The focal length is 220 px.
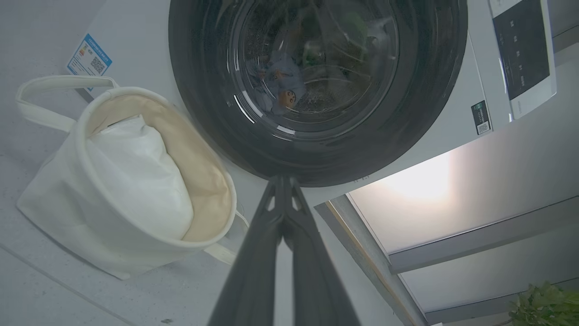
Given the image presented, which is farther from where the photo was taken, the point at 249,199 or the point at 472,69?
the point at 249,199

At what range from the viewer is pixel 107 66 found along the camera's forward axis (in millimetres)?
471

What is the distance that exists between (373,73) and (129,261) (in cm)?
57.6

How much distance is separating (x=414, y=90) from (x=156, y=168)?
544 mm

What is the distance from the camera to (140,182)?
0.463 meters

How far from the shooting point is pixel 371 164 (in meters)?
0.452

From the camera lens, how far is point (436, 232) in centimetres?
194.8

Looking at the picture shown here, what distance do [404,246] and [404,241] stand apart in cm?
8.4

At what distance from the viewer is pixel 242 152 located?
0.484 meters

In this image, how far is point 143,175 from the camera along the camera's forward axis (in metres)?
0.469

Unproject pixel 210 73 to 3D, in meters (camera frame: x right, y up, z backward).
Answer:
(-0.147, 0.159, -0.418)

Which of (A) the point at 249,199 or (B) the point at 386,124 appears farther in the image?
(A) the point at 249,199

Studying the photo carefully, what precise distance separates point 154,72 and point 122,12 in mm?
118

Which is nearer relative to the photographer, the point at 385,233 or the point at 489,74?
the point at 489,74

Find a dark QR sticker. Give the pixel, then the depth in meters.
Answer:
[481,117], 0.409 meters

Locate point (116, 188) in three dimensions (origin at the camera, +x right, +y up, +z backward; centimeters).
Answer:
(-32.9, -5.9, -41.6)

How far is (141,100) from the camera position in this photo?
447 millimetres

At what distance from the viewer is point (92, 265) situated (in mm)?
402
